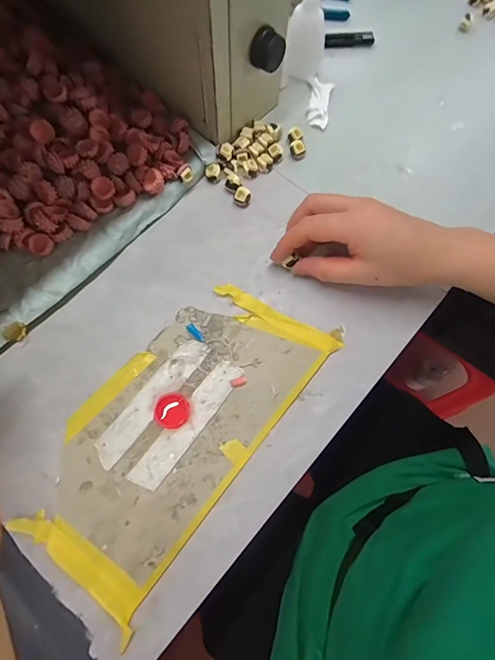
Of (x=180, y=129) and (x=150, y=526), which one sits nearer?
(x=150, y=526)

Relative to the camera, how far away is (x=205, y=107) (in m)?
0.337

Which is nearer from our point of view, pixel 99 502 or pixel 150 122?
pixel 99 502

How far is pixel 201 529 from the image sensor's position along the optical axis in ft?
0.853

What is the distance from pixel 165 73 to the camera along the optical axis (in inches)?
13.50

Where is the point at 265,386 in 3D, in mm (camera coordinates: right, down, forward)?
(15, 47, 295)

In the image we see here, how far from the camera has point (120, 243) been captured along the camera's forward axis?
33.3 cm

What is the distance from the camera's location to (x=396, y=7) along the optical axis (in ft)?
1.547

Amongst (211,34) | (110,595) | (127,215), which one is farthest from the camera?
(127,215)

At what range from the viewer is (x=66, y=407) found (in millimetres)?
291

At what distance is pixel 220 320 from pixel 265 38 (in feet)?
0.836

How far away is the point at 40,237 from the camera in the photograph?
12.44 inches

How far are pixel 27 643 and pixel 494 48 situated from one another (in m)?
0.756

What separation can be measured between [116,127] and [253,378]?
10.54 inches

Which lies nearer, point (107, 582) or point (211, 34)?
point (107, 582)

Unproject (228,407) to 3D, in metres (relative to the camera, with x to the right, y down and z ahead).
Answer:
(-0.015, 0.063, 0.291)

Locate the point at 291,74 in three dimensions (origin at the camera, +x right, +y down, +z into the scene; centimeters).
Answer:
(5.1, -29.8, 41.9)

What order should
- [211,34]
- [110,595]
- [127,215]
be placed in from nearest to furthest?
[110,595], [211,34], [127,215]

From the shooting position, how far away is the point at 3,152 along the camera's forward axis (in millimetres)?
321

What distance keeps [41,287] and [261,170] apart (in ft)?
0.788

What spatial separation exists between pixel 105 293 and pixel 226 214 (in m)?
0.137

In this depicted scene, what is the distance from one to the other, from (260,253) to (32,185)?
8.26 inches

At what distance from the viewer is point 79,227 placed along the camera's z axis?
32.2 centimetres
